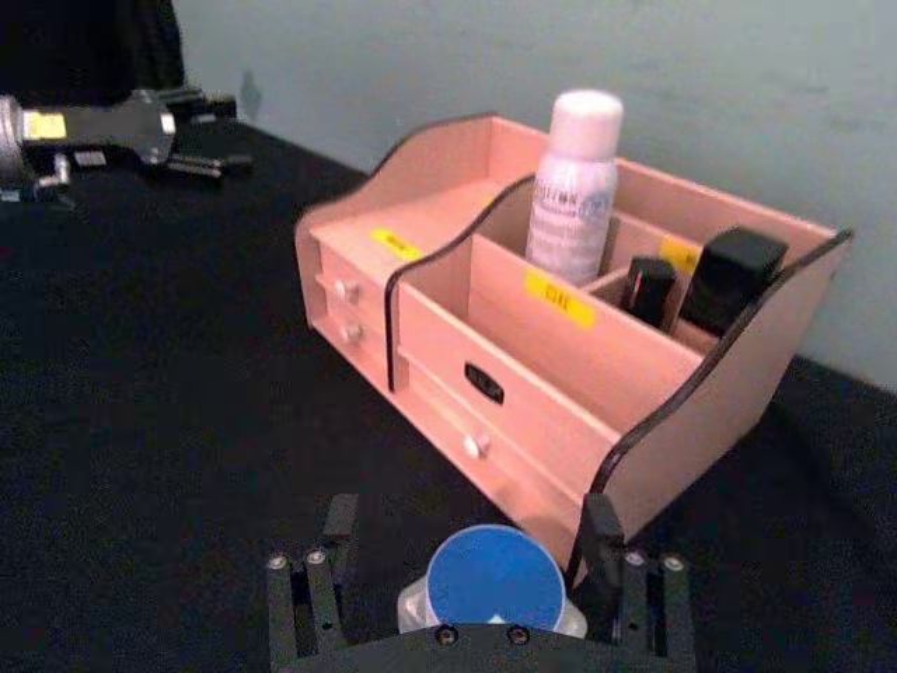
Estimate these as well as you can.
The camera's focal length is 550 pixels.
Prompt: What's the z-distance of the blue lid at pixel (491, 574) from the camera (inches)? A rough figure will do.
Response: 9 in, roughly.

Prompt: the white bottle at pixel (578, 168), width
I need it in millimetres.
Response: It measures about 42 mm.

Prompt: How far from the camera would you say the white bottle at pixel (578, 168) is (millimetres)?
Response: 283 mm, roughly.

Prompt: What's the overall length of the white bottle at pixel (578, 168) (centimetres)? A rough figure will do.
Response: Looks like 10 cm.

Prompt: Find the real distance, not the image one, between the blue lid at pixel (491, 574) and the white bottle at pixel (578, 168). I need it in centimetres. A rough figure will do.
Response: About 20 cm apart.

